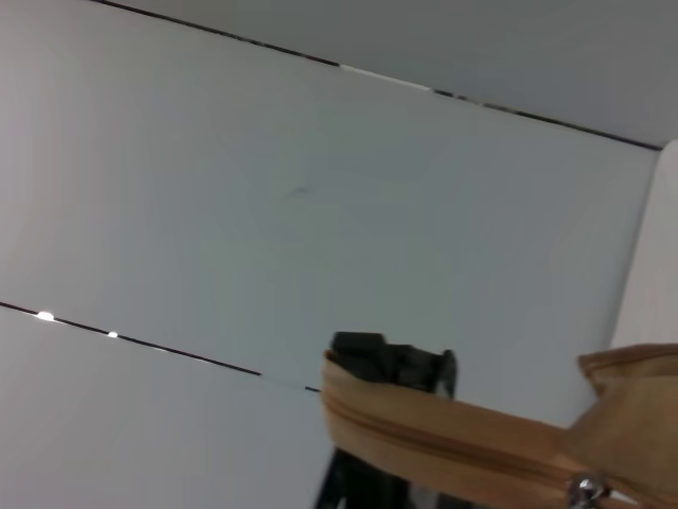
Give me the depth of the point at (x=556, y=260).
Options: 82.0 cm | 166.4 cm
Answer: 82.0 cm
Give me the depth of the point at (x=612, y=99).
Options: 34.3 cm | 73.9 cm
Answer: 73.9 cm
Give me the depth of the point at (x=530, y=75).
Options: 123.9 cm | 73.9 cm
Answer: 73.9 cm
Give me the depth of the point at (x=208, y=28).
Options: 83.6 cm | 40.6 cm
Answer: 83.6 cm
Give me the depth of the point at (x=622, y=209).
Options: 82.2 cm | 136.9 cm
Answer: 82.2 cm
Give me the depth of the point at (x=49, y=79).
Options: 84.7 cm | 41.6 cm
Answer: 84.7 cm
